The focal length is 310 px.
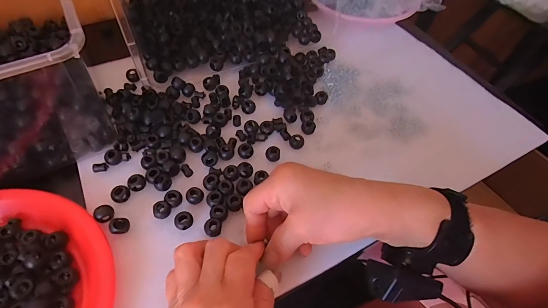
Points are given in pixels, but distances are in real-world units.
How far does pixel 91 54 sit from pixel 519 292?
1.856 ft

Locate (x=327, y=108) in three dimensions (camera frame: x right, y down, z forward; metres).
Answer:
(0.070, -0.060, 0.403)

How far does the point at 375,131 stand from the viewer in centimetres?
38.7

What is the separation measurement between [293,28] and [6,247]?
1.424 ft

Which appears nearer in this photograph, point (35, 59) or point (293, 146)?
point (35, 59)

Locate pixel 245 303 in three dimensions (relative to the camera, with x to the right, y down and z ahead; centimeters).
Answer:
(-2.0, 10.5, 21.7)

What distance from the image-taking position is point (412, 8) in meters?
0.480

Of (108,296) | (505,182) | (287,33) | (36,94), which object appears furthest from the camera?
(505,182)

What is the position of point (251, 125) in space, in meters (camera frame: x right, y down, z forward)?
(-0.027, -0.035, 0.373)

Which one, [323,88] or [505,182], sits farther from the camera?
[505,182]

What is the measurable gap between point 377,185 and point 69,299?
11.10 inches

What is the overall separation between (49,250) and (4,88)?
19.3cm

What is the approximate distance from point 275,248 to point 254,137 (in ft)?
0.472

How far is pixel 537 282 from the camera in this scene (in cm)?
26.7

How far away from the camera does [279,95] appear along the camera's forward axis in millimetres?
393

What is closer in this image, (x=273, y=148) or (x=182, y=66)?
(x=273, y=148)

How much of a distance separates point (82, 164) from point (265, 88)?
0.761ft

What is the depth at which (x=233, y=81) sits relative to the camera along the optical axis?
1.381 ft

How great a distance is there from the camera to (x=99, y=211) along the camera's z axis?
0.298 m

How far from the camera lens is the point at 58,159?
0.329 metres

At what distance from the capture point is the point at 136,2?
43.1 centimetres

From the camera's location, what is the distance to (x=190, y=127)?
14.53 inches

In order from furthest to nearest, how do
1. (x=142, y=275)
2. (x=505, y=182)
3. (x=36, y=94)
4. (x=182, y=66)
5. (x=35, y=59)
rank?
(x=505, y=182)
(x=182, y=66)
(x=36, y=94)
(x=142, y=275)
(x=35, y=59)
